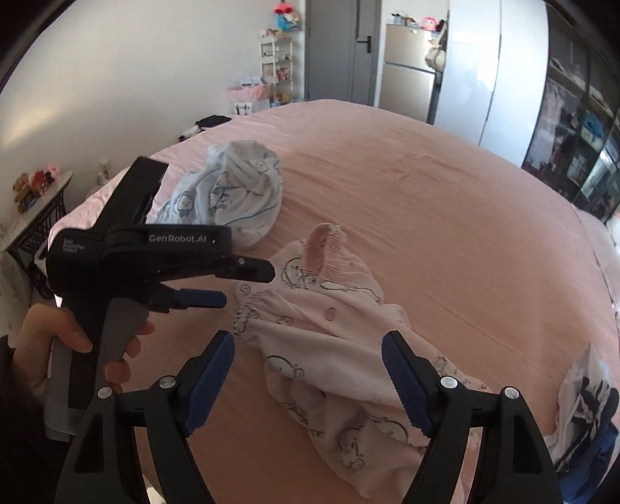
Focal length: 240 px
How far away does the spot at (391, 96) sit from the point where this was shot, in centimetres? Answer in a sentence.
Seen from the camera, the spot at (391, 96) lies at a depth of 148.7 centimetres.

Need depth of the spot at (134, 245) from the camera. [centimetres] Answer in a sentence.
The z-distance from the camera to the spot at (134, 245) is 9.9 centimetres.

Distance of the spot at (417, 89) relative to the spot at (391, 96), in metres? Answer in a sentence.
The vector from the spot at (391, 96) to the spot at (417, 89) has a length of 0.246 metres.

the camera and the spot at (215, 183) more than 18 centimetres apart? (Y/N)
Y

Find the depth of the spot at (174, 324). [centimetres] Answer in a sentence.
In camera coordinates, the spot at (174, 324) has a depth of 23.3 centimetres.

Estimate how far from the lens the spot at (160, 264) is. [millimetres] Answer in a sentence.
The distance from the camera to the spot at (160, 264) is 116 millimetres.

